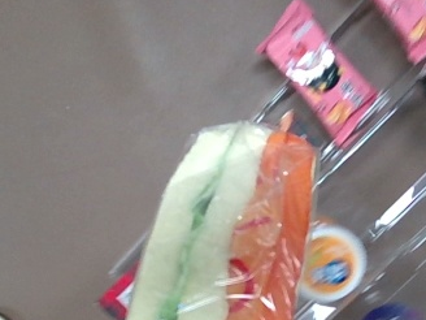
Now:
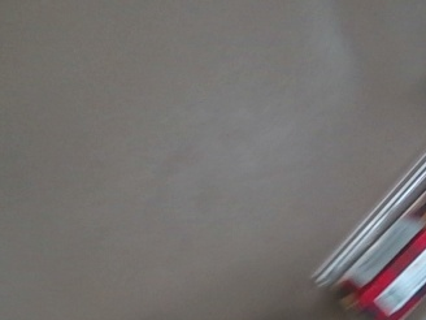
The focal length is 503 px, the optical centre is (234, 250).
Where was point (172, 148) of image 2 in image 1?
out of view
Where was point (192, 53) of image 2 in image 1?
out of view
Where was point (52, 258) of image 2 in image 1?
out of view
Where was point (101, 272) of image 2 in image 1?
out of view
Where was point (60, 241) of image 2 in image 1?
out of view
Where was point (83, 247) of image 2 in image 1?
out of view
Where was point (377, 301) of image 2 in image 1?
[117, 301]
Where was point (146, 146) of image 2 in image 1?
out of view
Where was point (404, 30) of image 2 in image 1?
[199, 31]
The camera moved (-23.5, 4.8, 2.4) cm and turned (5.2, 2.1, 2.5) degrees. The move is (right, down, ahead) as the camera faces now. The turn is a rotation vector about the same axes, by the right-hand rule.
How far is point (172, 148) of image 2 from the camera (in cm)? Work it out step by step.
In image 1: out of view, so can't triangulate
Depth ~ 51.8 cm
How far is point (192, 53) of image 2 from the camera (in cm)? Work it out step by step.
In image 1: out of view, so can't triangulate
Depth ~ 50.9 cm
